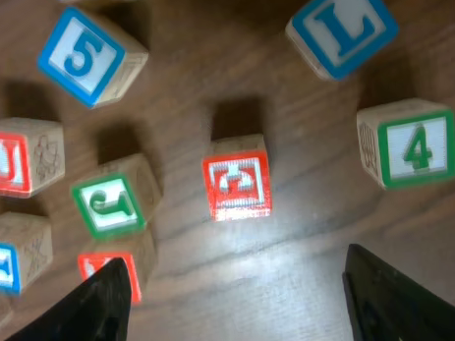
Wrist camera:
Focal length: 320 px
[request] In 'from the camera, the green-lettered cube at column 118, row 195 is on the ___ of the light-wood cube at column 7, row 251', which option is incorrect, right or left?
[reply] left
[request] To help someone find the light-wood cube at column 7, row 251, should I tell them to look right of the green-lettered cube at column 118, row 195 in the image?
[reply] no
